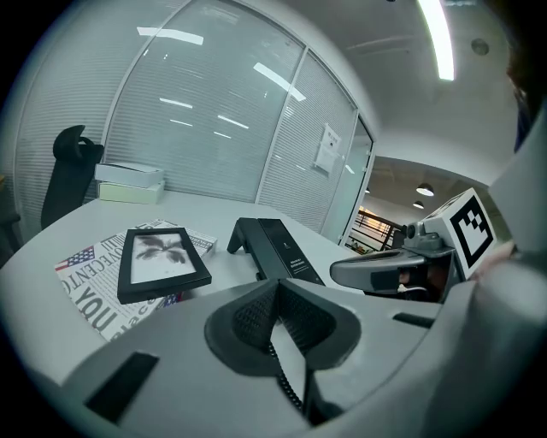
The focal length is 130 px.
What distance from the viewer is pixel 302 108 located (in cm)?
91.4

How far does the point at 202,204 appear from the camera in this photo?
0.60 m

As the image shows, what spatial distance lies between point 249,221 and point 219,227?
202mm

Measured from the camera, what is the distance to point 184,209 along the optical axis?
0.46 m

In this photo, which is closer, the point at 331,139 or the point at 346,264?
the point at 346,264

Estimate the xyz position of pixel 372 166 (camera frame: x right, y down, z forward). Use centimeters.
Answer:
(185.5, -97.8, 203.8)

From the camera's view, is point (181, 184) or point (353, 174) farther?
point (353, 174)

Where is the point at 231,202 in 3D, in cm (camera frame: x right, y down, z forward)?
(-28.6, -9.9, 81.2)

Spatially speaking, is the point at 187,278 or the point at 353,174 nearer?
the point at 187,278

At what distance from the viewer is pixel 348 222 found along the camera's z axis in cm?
220.9

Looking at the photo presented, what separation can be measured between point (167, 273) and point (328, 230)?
1987mm

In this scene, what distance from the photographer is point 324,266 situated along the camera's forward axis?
35.6cm

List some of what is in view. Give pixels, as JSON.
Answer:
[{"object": "glass wall", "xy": [213, 111]}]

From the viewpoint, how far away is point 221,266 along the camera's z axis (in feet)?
0.79

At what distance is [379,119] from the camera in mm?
1725

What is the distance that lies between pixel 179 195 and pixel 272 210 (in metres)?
0.61

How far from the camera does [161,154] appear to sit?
21.74 inches

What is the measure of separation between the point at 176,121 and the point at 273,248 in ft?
2.87
